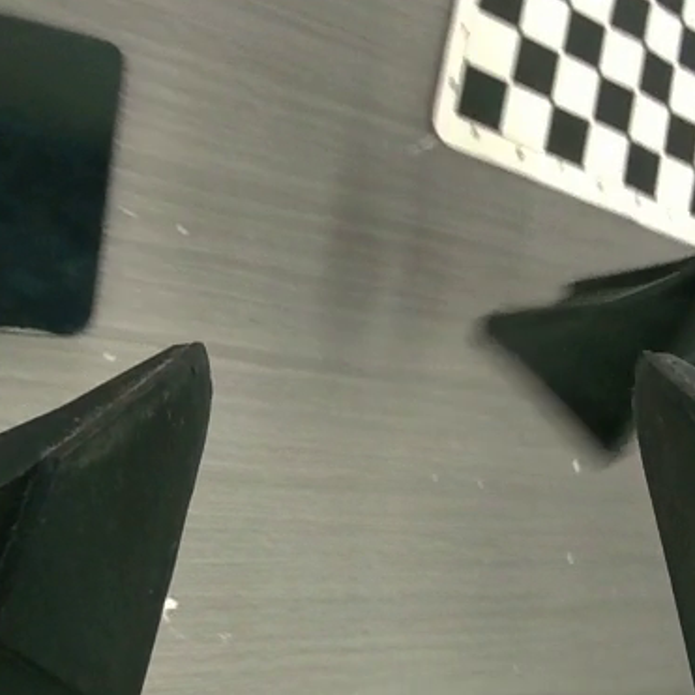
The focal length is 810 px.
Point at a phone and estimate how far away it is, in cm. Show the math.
Location: (21, 220)
Opposite edges: (6, 329), (50, 27)
Apparent size = √((50 − 6)² + (329 − 27)²) = 305 px
Physical size ≈ 14.5 cm
Distance from the camera = focal length × physical size ÷ apparent size = 810 × 14.5 ÷ 305 = 38.5 cm
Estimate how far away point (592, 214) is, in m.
0.573
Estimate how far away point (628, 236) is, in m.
0.591
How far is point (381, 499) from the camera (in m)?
0.473
